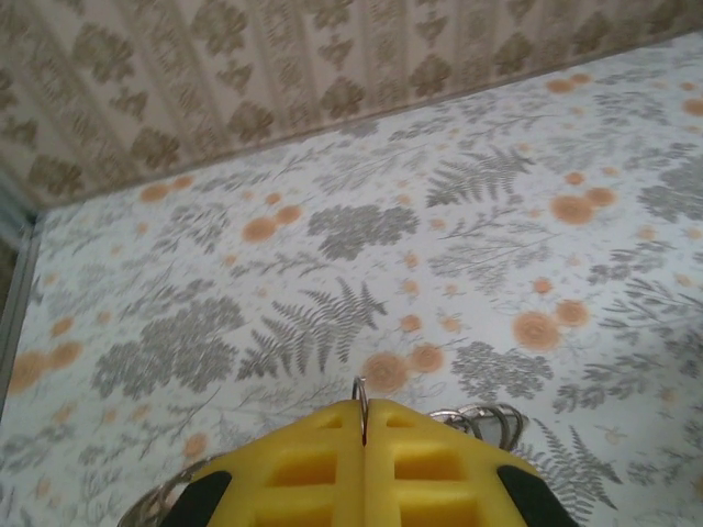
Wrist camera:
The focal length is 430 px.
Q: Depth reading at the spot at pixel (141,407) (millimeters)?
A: 392
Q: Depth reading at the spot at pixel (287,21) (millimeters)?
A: 543
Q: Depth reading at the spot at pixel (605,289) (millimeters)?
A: 420
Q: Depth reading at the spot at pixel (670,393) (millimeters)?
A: 351
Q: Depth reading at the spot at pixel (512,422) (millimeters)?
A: 352
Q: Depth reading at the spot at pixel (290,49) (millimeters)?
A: 570
